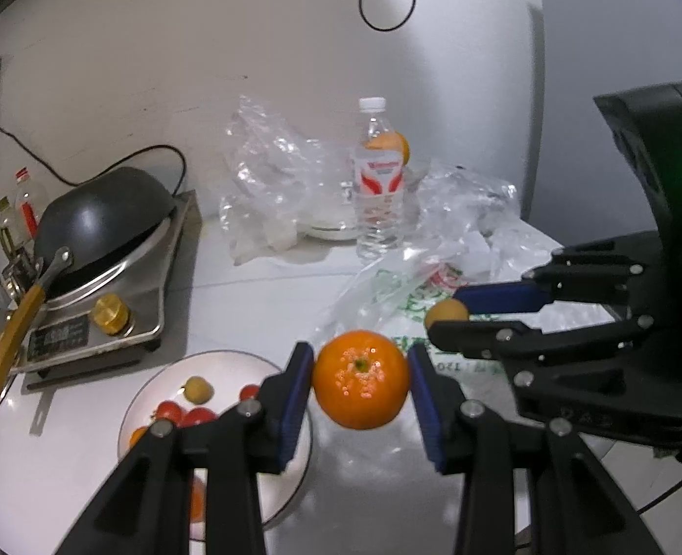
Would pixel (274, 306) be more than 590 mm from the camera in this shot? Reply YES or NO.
NO
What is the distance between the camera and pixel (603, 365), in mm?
66 mm
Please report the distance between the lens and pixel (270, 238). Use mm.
443 mm
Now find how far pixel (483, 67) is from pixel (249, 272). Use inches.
31.2 in
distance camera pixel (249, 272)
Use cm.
43.4 cm
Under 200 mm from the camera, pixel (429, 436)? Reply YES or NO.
YES
